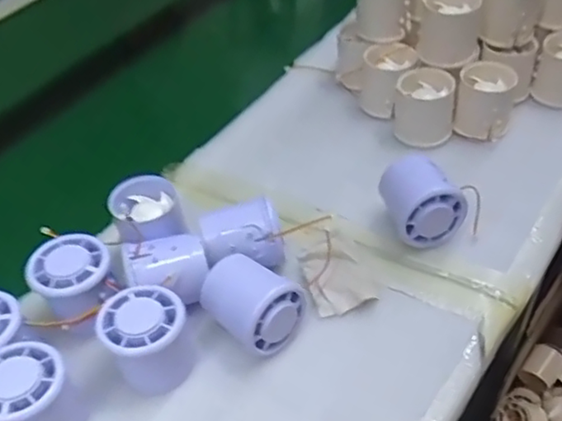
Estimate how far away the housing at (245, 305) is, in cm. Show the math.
Endpoints: (204, 279), (297, 329)
Physical span ≈ 7.5 cm
Apparent span = √((297 − 204)² + (329 − 279)²) = 106 px
Focal length ≈ 620 px
Depth = focal length × physical span / apparent span = 620 × 7.5 / 106 = 43.9 cm
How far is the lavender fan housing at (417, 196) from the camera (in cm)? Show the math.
Endpoints: (400, 159), (444, 241)
Physical span ≈ 7.6 cm
Apparent span = √((444 − 400)² + (241 − 159)²) = 93 px
Depth = focal length × physical span / apparent span = 620 × 7.6 / 93 = 50.7 cm
